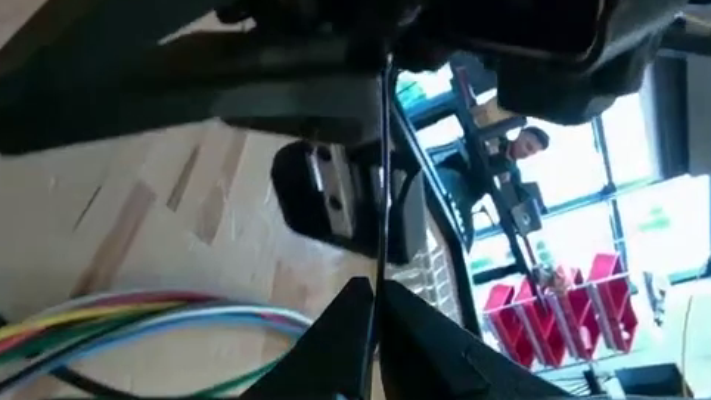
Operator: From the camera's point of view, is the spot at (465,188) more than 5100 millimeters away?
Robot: No
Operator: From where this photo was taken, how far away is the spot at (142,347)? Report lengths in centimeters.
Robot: It's roughly 15.0 centimeters from the lens.
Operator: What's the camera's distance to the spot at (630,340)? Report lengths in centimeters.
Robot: 311.8 centimeters or so.
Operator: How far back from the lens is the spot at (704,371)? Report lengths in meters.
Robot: I'd estimate 3.117 meters.
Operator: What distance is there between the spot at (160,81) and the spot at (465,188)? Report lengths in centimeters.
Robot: Approximately 243.8 centimeters.
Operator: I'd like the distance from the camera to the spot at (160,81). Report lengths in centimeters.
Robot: The depth is 8.8 centimeters.
